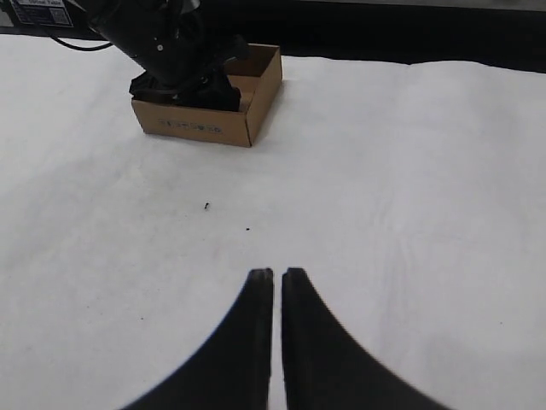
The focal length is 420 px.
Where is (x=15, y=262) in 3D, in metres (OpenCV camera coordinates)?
(-0.258, 0.075, 0.417)

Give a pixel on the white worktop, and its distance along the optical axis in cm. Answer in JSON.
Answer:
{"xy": [409, 171], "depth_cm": 46.1}

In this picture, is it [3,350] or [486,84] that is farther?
[486,84]

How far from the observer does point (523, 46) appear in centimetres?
59.7

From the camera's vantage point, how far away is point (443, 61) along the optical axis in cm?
63.6

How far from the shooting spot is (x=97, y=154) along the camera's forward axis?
50.8 cm

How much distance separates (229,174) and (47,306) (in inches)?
8.53

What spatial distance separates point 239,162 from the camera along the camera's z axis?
48.4 cm

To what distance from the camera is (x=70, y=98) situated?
58.4 centimetres

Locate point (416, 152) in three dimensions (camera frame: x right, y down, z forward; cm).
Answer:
(15.9, -3.9, 47.8)

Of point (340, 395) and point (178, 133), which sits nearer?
point (340, 395)

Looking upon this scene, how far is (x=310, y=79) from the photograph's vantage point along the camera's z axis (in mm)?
577

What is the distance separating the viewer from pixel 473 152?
0.47 metres

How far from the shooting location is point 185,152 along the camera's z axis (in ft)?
1.64

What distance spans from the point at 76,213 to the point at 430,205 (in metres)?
0.37

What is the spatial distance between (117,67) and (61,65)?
9.3 centimetres

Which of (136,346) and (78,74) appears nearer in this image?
(136,346)

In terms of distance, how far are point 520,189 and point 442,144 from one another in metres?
0.09
